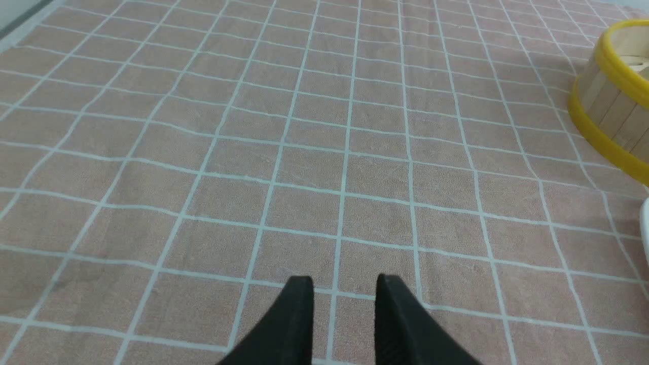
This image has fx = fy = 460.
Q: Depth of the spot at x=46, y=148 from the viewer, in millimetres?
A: Roughly 297 mm.
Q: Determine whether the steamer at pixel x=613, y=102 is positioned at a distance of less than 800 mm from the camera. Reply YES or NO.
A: YES.
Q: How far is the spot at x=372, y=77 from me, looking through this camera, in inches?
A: Roughly 17 in.
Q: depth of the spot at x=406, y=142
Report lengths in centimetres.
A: Roughly 36 cm.
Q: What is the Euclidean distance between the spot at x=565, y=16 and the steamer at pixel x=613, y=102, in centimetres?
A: Roughly 30 cm.
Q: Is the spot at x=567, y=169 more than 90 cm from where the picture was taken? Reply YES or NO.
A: NO.
